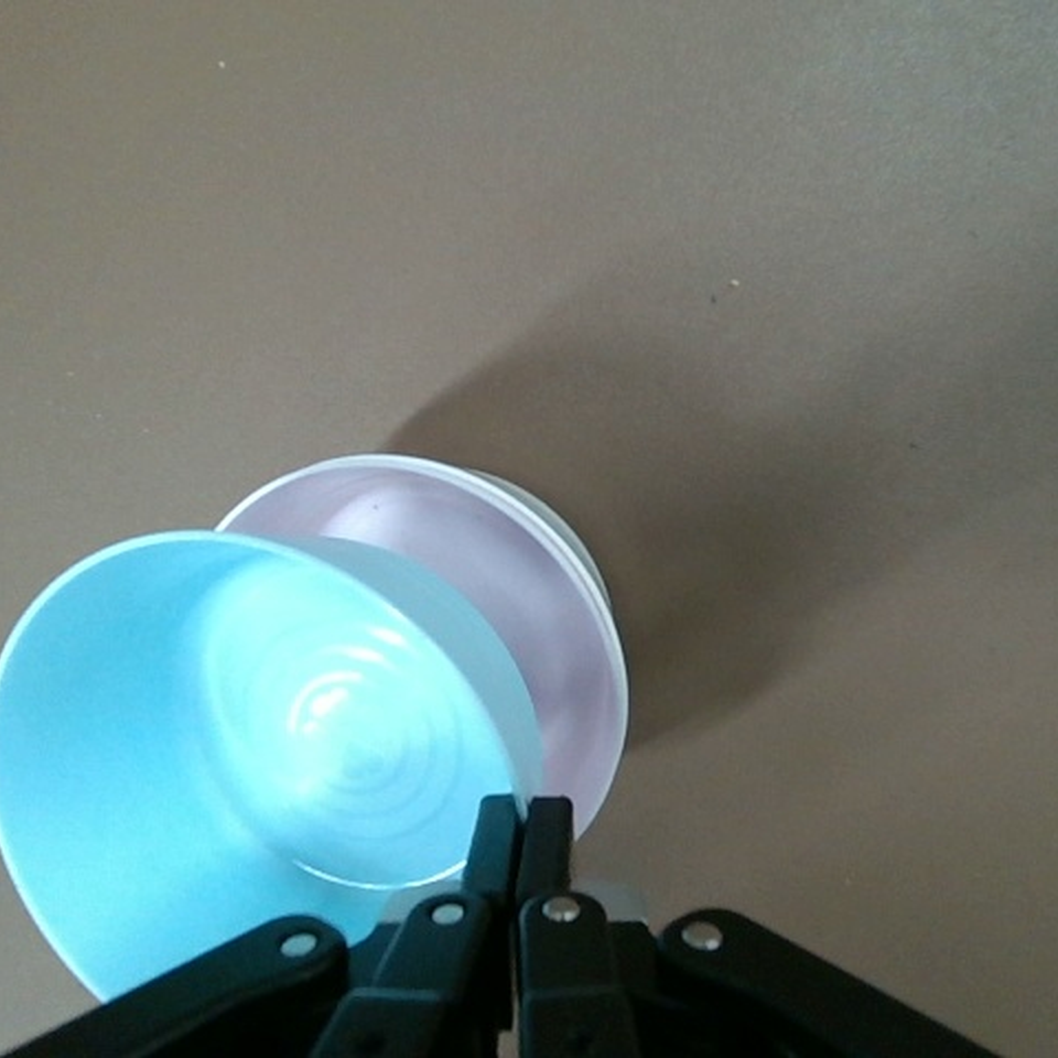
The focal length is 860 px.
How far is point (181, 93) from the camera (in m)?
0.238
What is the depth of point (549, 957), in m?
0.105
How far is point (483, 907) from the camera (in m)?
0.120
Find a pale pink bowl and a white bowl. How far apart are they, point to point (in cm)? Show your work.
Pale pink bowl: at (532, 631), depth ≈ 23.8 cm
White bowl: at (591, 578), depth ≈ 23.3 cm
Difference across the image ≈ 2.2 cm
Depth difference = 23.8 - 23.3 = 0.5 cm
Straight-line distance = √(difference across the image² + depth difference²) = √(2.2² + 0.5²) = 2.3 cm
